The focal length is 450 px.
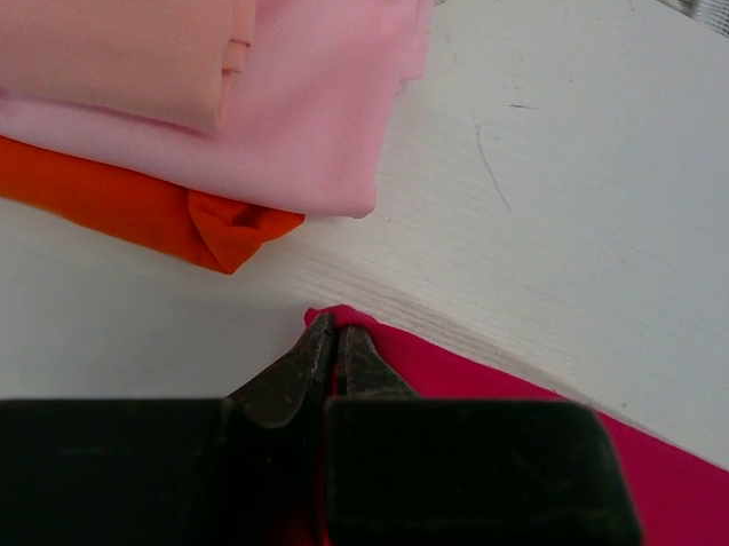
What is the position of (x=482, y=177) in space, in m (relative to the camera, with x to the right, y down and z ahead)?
(0.052, -0.042, 0.199)

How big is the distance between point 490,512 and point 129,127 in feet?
0.464

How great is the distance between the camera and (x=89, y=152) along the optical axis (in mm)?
135

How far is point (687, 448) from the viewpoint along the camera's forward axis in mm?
215

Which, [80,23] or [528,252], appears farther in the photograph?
[528,252]

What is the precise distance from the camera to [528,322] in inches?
7.88

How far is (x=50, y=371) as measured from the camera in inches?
6.22

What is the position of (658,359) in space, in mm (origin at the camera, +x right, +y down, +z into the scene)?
(140, 41, 214)

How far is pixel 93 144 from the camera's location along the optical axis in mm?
133

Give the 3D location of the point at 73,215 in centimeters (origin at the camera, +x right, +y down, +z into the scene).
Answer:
(-9.8, -1.9, 14.8)

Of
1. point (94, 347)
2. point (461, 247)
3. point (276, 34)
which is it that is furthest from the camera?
point (461, 247)

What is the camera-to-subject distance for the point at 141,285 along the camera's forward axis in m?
0.166

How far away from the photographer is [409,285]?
18.9cm

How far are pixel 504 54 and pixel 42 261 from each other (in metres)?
0.209

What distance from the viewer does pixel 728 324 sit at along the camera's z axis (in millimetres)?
224

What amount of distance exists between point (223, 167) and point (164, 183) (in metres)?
0.024

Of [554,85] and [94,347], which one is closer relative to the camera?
[94,347]

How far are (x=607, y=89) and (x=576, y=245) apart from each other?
0.255ft

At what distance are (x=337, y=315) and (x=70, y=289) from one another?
3.89 inches

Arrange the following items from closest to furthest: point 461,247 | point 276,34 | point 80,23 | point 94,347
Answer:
point 80,23 → point 276,34 → point 94,347 → point 461,247

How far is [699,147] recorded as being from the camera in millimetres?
226

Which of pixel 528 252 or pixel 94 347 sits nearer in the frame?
pixel 94 347

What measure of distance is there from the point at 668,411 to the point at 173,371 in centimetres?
22.4
